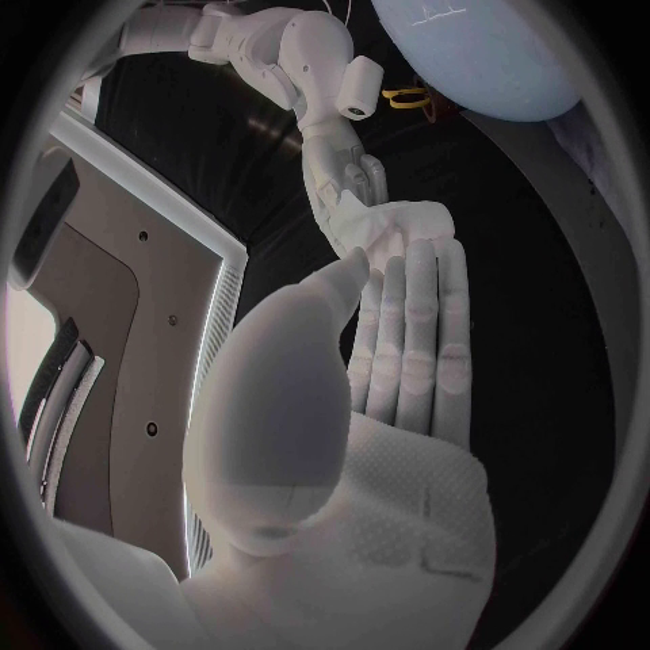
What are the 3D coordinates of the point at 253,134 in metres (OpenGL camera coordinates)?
(-0.443, 0.919, -0.831)

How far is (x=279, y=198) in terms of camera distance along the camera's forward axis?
1.23 meters

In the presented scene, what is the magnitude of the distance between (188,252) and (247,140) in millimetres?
777

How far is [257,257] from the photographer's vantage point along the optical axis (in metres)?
1.42

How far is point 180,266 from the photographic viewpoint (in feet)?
3.53

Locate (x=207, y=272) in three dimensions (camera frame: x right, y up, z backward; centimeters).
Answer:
(-94.4, 33.5, -125.7)

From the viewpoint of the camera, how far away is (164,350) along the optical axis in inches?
36.70

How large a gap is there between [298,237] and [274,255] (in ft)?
0.79

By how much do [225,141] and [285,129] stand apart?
38.7 centimetres

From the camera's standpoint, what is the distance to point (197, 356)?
44.15 inches

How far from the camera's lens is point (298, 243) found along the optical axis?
1095mm

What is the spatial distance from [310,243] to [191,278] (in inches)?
36.60

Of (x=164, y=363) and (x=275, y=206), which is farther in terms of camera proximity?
(x=275, y=206)

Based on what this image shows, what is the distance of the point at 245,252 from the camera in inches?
61.72

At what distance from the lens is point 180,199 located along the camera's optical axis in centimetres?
105.7

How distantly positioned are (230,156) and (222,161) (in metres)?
0.07

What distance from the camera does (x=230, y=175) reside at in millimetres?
1029

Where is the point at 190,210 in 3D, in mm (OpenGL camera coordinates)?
(-1102, 741, -1130)

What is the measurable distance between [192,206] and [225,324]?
838 mm

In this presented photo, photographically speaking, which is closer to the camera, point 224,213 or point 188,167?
point 188,167
